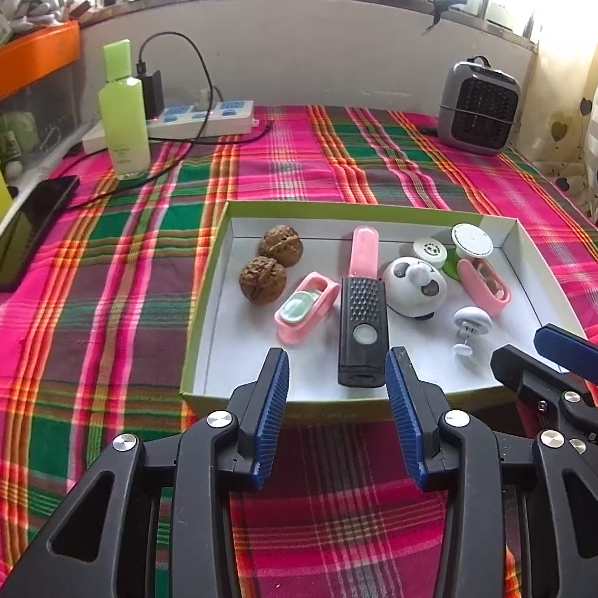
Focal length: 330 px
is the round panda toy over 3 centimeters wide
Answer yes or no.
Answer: yes
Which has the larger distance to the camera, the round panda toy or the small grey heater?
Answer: The small grey heater is further.
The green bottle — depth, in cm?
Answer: Around 25.0 centimeters.
